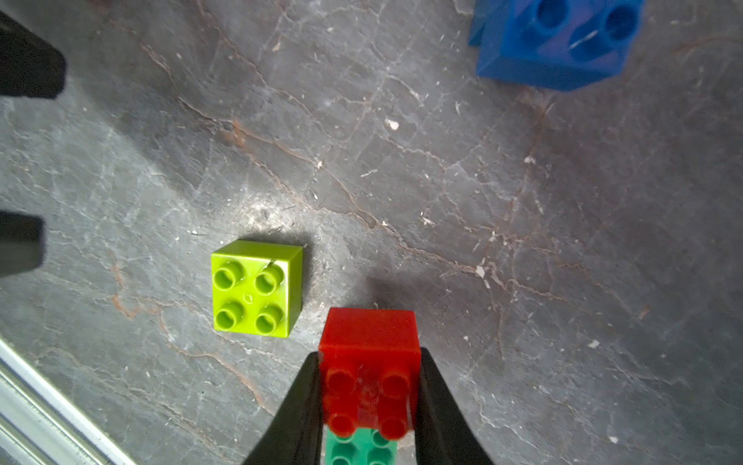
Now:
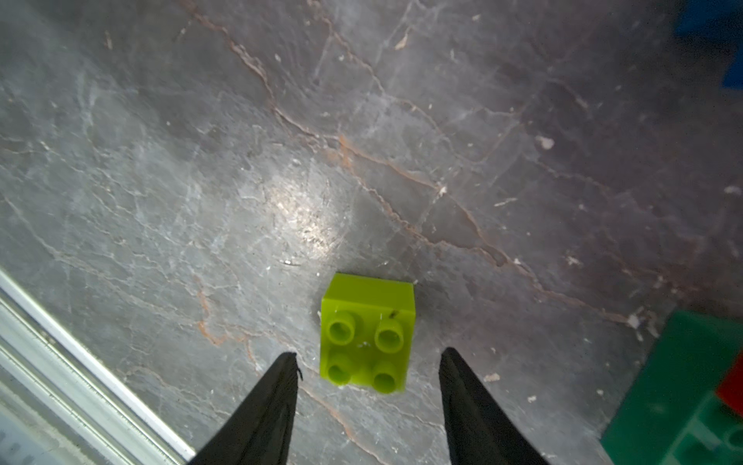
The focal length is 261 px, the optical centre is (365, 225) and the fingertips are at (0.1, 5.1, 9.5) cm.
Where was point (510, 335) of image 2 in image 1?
[387, 290]
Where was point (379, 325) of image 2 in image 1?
[258, 272]
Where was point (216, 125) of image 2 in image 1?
[128, 111]
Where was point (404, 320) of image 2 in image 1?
[279, 267]
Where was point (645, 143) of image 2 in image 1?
[463, 125]
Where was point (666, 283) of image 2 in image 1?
[498, 237]
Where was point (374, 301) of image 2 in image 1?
[257, 254]
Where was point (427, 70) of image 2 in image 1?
[298, 68]
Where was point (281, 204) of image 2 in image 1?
[187, 179]
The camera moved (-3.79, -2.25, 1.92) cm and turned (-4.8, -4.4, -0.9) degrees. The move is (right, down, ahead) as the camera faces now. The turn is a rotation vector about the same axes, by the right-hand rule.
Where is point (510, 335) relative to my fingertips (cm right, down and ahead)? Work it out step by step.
In image 1: (387, 290)
Lens distortion: small
Corrected for the turn = (387, 290) rotated by (4.8, 4.4, 0.9) degrees = (406, 268)
Disparity in x = 406 - 510 = -104 px
Pixels from centre = 406 - 365 = 41 px
Depth = (focal length * move right - pixels from centre * move ahead) / disparity = (261 * (-3.79) - 41 * 1.92) / (-104) = (-989.19 - 78.72) / (-104) = -1067.91 / (-104) = 10.3 cm
Right of the camera ~ 5.7 cm
Down from the camera ~ 4.1 cm
From the fingertips = (right, down, depth) - fingertips = (5.7, 4.1, 10.3) - (0.1, 5.1, 9.5) = (5.6, -1.0, 0.8) cm
Is that point where the fingertips would close? no
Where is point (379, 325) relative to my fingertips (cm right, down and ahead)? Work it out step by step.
In image 1: (258, 272)
Lens distortion: small
Corrected for the turn = (258, 272) rotated by (4.8, 4.4, 0.9) degrees = (281, 247)
Disparity in x = 281 - 379 = -98 px
Pixels from centre = 281 - 365 = -84 px
Depth = (focal length * move right - pixels from centre * move ahead) / disparity = (261 * (-3.79) - (-84) * 1.92) / (-98) = (-989.19 - (-161.28)) / (-98) = -827.91 / (-98) = 8.4 cm
Right of the camera ~ 0.4 cm
Down from the camera ~ 3.0 cm
From the fingertips = (right, down, depth) - fingertips = (0.4, 3.0, 8.4) - (0.1, 5.1, 9.5) = (0.3, -2.1, -1.1) cm
Is that point where the fingertips would close? no
